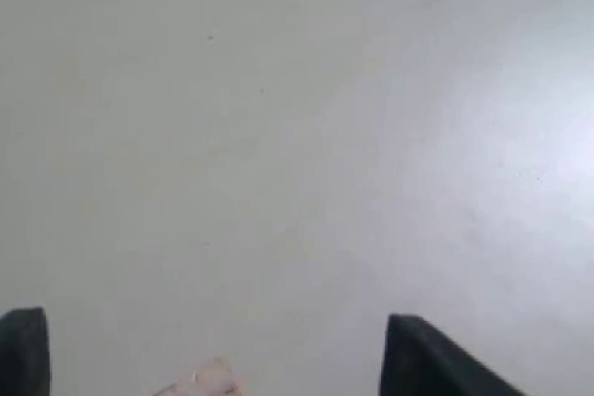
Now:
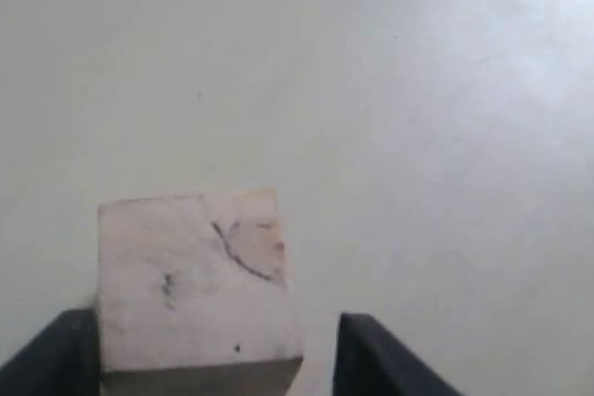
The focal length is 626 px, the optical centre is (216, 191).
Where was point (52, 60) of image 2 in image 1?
[87, 193]
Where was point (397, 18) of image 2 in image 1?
[379, 236]
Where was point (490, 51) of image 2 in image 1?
[446, 290]
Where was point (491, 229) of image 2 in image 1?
out of view
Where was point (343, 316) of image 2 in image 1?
on the gripper
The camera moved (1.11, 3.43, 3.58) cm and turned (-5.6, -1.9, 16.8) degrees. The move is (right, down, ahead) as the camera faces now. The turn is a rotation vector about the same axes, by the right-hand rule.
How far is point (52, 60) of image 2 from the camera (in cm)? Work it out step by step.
Match in image 1: (87, 193)
Lens distortion: small
Corrected for the turn = (87, 193) rotated by (5.6, 1.9, -16.8) degrees = (105, 167)
Disparity in y = 167 - 60 = 107 px
Pixels from centre = 167 - 191 = -24 px
Depth = (focal length × move down - pixels from centre × move ahead) / disparity = (626 × 3.43 - (-24) × 3.58) / 107 = (2147.18 - (-85.92)) / 107 = 2233.1 / 107 = 20.9 cm
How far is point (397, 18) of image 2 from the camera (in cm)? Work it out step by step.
Match in image 1: (379, 236)
Lens distortion: small
Corrected for the turn = (379, 236) rotated by (5.6, 1.9, -16.8) degrees = (399, 123)
Disparity in y = 123 - 18 = 105 px
Pixels from centre = 123 - 191 = -68 px
Depth = (focal length × move down - pixels from centre × move ahead) / disparity = (626 × 3.43 - (-68) × 3.58) / 105 = (2147.18 - (-243.44)) / 105 = 2390.62 / 105 = 22.8 cm
